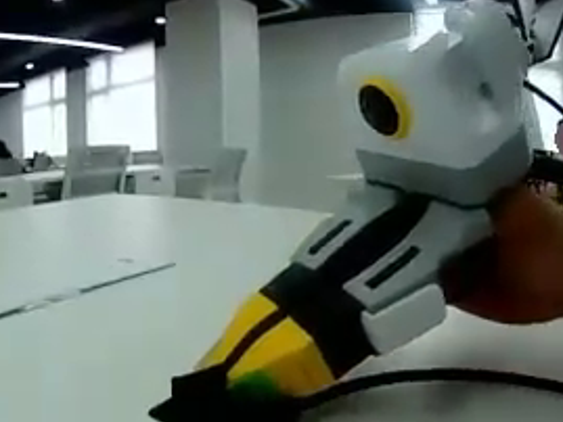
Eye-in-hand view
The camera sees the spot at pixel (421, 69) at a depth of 0.16 m.
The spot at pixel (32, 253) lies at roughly 0.42 m from the camera.
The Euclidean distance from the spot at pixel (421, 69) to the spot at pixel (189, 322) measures 0.20 m.
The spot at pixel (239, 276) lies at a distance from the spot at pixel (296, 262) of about 0.18 m.
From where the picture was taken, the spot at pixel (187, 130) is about 4.33 m away.
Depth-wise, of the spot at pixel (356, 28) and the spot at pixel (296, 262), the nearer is the spot at pixel (296, 262).
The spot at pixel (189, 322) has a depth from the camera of 0.26 m.
